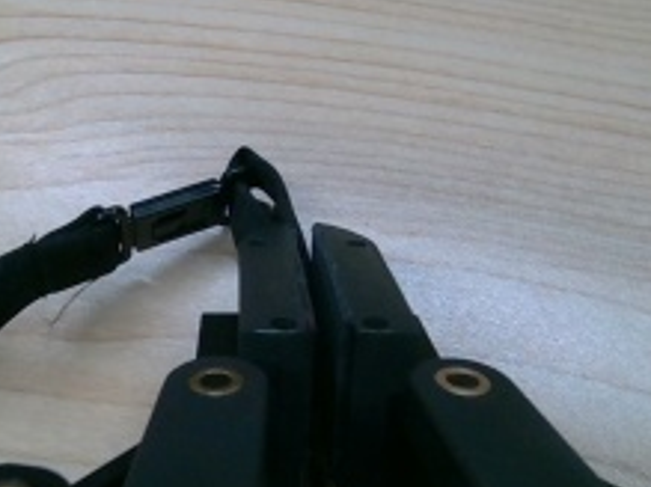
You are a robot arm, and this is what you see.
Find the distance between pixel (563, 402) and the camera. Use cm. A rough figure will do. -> Somewhere near 11 cm.
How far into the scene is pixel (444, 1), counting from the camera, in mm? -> It's roughly 147 mm from the lens.
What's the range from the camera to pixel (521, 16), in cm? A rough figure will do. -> About 15 cm from the camera.
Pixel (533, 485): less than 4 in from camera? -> yes
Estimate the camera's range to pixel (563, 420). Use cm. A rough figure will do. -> Looks like 11 cm.
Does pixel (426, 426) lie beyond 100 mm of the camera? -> no
